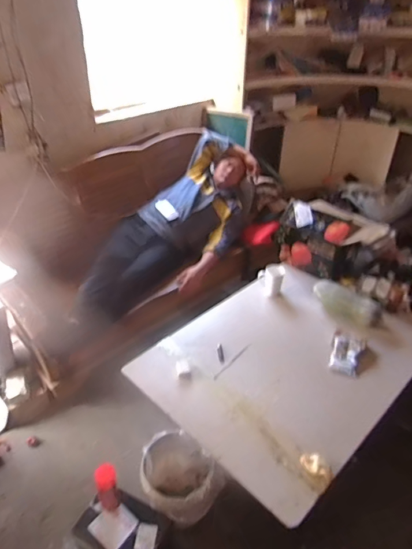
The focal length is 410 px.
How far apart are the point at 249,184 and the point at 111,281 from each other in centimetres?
100.9

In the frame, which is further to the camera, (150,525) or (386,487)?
(386,487)

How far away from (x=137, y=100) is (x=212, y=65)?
0.509 metres

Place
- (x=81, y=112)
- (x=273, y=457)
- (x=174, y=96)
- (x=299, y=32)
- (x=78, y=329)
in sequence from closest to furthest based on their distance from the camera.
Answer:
(x=273, y=457)
(x=78, y=329)
(x=81, y=112)
(x=299, y=32)
(x=174, y=96)

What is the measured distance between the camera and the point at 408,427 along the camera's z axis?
5.656 feet

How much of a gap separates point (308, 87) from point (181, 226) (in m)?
1.213

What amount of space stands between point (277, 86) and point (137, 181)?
40.96 inches

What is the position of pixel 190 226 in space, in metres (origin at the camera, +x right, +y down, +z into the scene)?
(-0.083, -0.266, 2.251)

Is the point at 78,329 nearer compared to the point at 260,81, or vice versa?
the point at 78,329

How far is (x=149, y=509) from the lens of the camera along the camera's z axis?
1.323 m

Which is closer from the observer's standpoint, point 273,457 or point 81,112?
point 273,457

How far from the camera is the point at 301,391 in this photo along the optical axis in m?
1.456

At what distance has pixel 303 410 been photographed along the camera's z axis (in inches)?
55.92

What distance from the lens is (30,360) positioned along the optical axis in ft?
6.325

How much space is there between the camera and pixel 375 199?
8.709 feet

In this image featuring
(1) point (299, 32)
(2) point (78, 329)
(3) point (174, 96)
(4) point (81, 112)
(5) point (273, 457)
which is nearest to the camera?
(5) point (273, 457)

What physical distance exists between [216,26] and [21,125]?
3.877ft

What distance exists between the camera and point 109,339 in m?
1.923

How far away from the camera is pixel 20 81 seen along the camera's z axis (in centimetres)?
173.7

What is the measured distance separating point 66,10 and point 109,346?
154.3 centimetres

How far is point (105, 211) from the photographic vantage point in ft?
7.359

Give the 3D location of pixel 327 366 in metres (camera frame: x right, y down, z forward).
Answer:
(0.462, 0.348, 1.537)

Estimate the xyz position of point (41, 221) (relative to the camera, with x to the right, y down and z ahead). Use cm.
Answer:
(-82.8, -26.5, 203.6)
